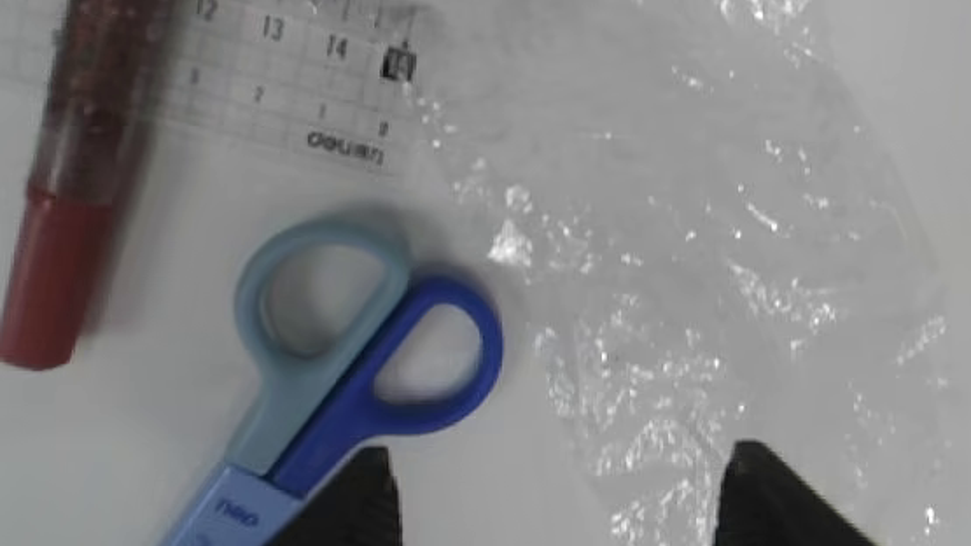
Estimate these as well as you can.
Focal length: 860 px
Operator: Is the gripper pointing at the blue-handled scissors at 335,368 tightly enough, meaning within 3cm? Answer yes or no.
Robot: No.
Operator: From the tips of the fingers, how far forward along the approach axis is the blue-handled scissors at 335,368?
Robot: 1.8in.
